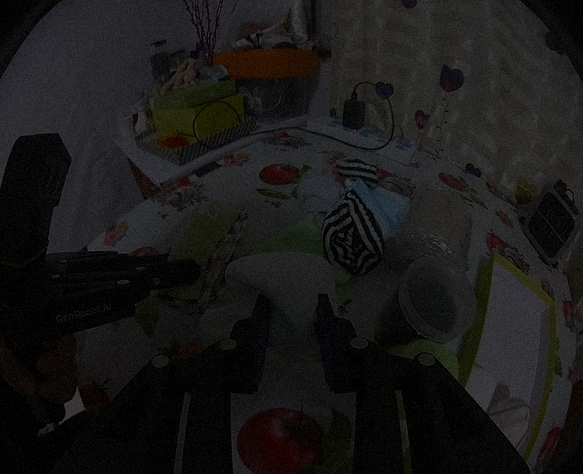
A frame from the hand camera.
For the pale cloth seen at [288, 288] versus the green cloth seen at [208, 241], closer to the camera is the pale cloth.
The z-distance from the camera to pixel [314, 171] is 26 centimetres.
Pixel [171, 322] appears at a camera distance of 19 centimetres.
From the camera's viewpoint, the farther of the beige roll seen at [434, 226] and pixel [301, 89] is pixel [301, 89].
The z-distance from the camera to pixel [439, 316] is 12 centimetres.
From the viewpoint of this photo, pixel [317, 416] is 13 centimetres away.
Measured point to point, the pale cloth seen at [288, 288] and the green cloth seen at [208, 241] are 9 centimetres apart.
